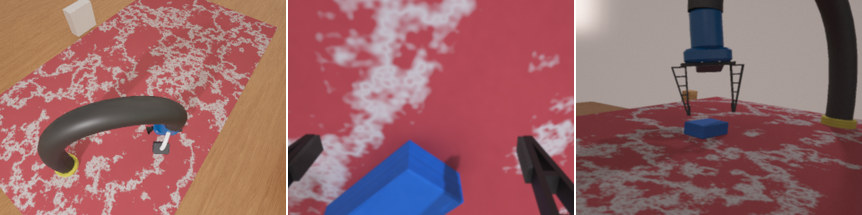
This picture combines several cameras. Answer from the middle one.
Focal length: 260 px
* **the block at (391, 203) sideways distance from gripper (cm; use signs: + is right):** -1.9
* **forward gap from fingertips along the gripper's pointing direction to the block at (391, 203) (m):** 0.008
